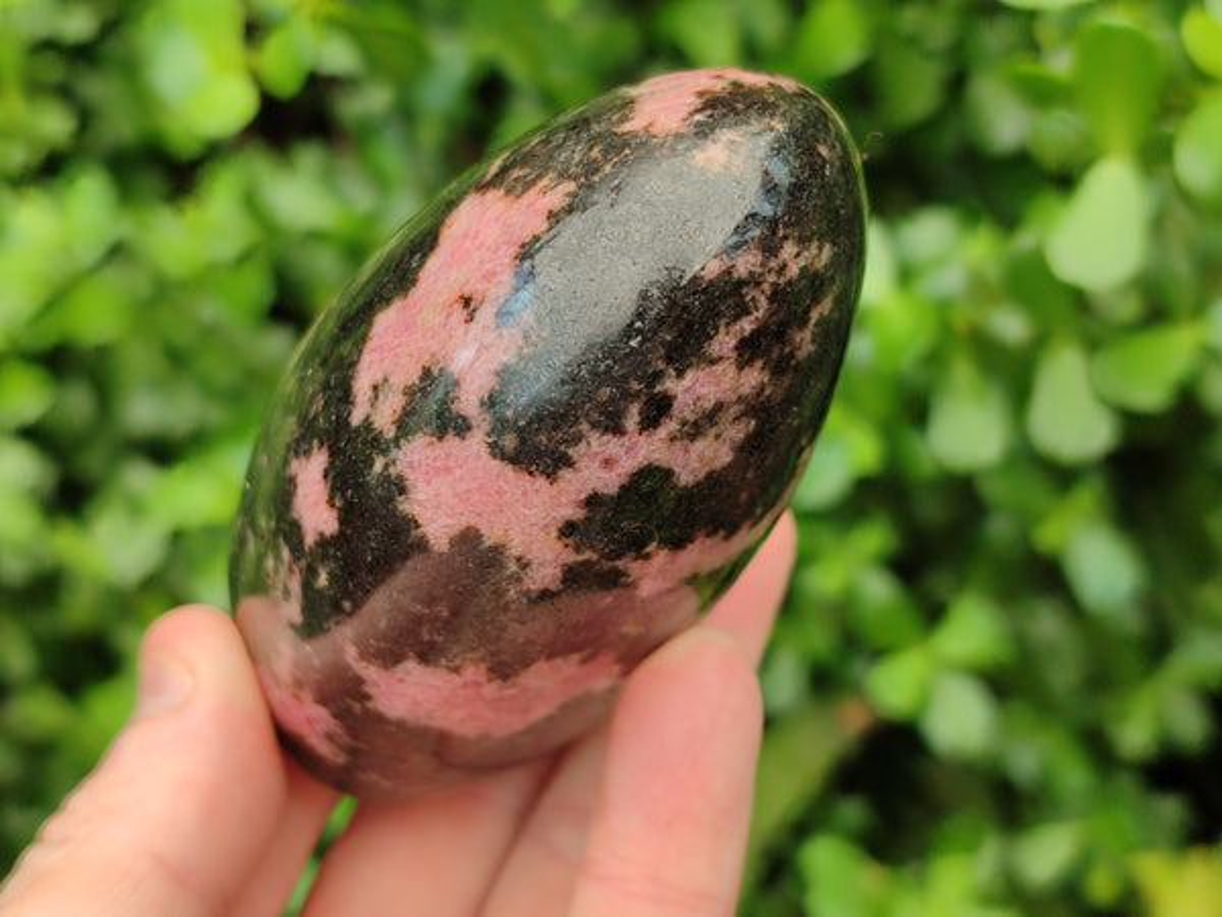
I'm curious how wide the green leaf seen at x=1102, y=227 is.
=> 1.9cm.
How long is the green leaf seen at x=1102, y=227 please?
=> 2.8cm.
